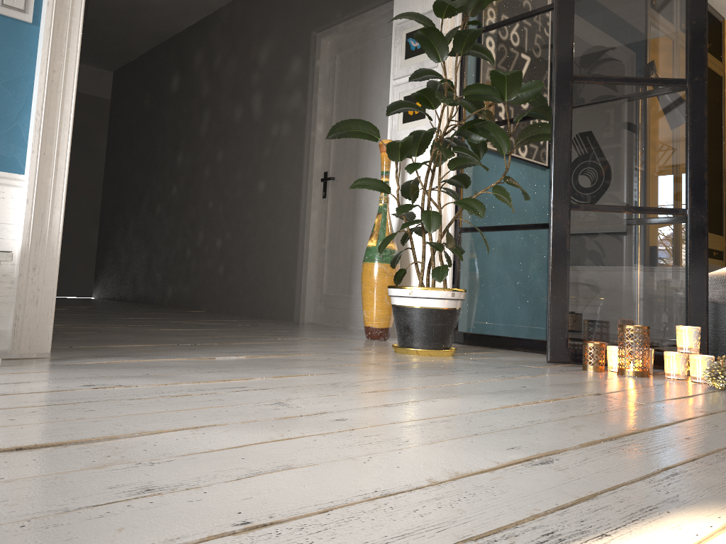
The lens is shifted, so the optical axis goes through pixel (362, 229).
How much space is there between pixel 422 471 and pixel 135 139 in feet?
23.9

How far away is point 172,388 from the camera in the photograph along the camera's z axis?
5.12ft

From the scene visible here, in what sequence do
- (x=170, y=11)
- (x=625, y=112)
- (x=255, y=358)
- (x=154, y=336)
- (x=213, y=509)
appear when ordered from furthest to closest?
(x=170, y=11) → (x=154, y=336) → (x=625, y=112) → (x=255, y=358) → (x=213, y=509)

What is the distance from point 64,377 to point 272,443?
842mm

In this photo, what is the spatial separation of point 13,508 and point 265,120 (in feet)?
16.0

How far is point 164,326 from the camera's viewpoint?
362cm

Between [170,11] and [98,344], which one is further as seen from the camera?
[170,11]

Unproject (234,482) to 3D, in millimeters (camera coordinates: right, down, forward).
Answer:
(-172, 338, 838)

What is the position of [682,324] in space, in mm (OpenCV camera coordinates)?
(1303, 390, 2559)

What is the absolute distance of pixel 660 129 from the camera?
2.64 meters

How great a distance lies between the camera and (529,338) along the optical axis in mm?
3155

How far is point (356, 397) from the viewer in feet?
5.11

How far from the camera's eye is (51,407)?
126 cm

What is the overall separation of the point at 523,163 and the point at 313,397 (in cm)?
214

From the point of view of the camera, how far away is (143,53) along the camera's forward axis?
7614mm

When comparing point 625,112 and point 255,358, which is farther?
point 625,112

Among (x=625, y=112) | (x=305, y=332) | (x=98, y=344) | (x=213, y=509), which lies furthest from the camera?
(x=305, y=332)

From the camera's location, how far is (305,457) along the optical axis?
0.99 meters

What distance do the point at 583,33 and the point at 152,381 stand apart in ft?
7.27

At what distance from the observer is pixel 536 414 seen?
1460 mm

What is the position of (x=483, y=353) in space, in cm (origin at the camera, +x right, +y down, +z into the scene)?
(57, 59, 296)

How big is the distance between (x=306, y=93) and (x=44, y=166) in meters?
3.04

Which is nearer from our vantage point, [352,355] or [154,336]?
[352,355]
